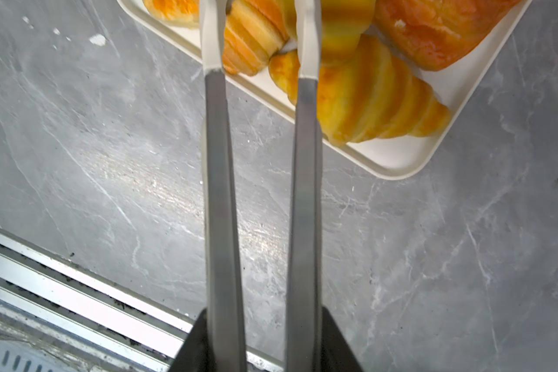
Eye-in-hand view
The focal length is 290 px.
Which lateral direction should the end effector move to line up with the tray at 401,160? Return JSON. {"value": "right"}
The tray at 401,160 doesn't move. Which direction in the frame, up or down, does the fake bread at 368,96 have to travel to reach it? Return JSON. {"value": "down"}
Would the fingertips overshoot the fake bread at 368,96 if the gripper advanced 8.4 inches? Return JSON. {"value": true}
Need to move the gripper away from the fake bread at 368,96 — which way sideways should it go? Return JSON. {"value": "left"}
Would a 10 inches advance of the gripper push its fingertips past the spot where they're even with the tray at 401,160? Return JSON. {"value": true}
